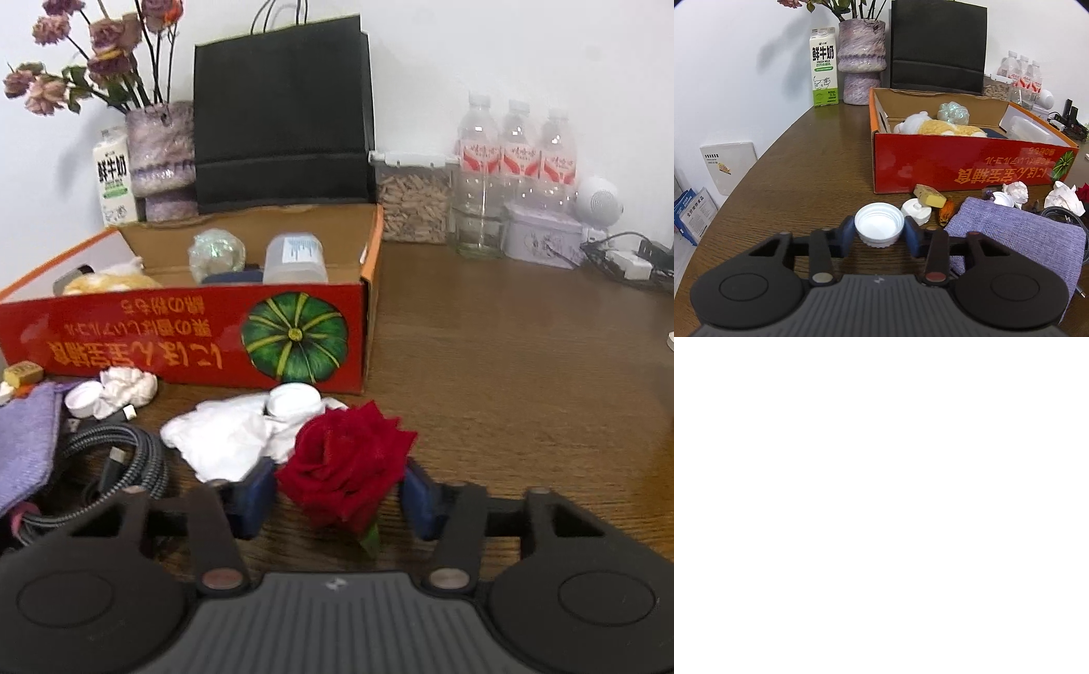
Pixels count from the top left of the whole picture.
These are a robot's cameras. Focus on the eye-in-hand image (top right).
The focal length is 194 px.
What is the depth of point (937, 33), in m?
0.389
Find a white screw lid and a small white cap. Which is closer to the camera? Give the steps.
White screw lid: at (879, 223), depth ≈ 13.5 cm
Small white cap: at (916, 211), depth ≈ 17.7 cm
Compare the depths: 13.5 < 17.7
Closer to the camera: white screw lid
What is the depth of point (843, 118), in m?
0.420
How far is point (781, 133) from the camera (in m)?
0.687
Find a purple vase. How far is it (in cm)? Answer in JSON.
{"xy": [862, 62], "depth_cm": 42.9}
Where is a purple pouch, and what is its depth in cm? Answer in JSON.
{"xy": [1011, 233], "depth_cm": 13.5}
